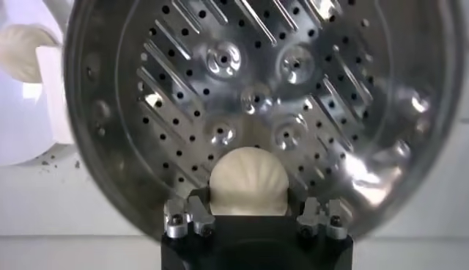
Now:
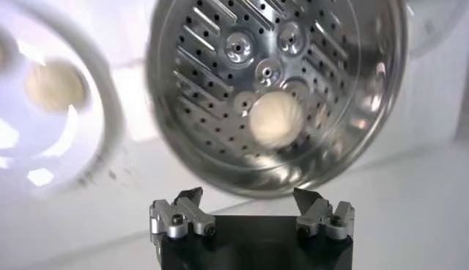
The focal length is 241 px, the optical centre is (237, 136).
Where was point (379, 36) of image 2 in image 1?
[421, 90]
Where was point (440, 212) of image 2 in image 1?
out of view
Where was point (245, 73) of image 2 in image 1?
[227, 92]
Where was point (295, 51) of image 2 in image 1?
[299, 81]
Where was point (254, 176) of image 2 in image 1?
hidden
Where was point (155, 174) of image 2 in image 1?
hidden
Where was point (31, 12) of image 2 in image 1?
out of view
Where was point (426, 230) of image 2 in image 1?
out of view
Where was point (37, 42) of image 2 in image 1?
out of view
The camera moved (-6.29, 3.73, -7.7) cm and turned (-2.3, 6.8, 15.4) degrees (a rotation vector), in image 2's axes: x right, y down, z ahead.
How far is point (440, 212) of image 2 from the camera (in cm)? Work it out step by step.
Same point in image 1: out of view, so can't triangulate
Depth ~ 44.0 cm
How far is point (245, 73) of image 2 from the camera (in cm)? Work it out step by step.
Same point in image 1: (227, 92)
Lens distortion: small
Corrected for the turn = (227, 92) rotated by (2.3, -6.8, -15.4) degrees = (185, 90)
Disparity in x = 185 - 245 = -60 px
Pixels from centre = 185 - 237 = -52 px
Depth = (focal length * move right - pixels from centre * move ahead) / disparity = (241 * (-6.29) - (-52) * (-7.7)) / (-60) = (-1515.89 - 400.4) / (-60) = -1916.29 / (-60) = 31.9 cm
